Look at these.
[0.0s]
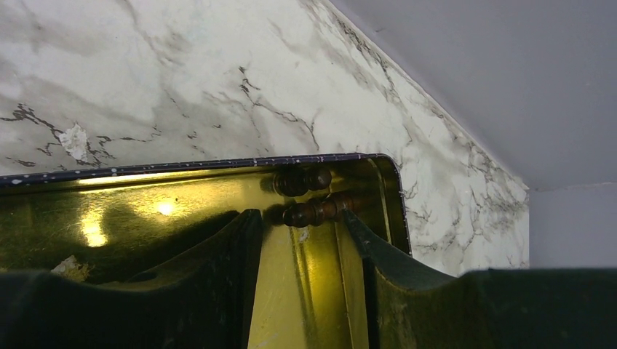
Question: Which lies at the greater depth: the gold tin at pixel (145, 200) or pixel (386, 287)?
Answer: The gold tin at pixel (145, 200) is the farther one.

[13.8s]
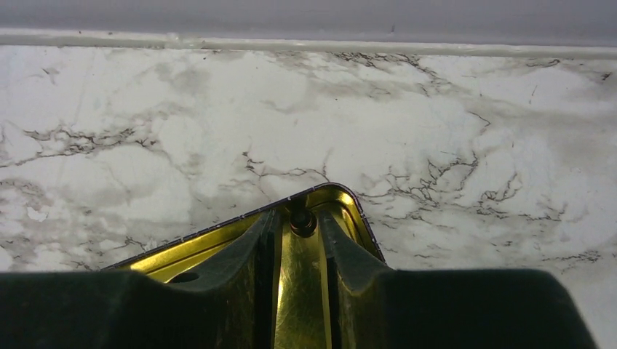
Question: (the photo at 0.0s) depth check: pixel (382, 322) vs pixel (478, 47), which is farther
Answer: Pixel (478, 47) sits farther back.

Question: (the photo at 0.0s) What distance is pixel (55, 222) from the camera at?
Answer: Looks like 10.8 centimeters.

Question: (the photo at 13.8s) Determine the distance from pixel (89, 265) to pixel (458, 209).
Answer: Looks like 23.1 centimeters.

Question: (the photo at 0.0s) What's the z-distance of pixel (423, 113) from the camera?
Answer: Somewhere near 28.4 centimeters.

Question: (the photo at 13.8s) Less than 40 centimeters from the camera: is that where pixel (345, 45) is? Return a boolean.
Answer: True

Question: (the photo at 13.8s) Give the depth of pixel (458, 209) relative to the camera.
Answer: Depth: 19.0 centimeters.

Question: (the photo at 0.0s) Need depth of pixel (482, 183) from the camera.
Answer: I'd say 35.2 centimeters.

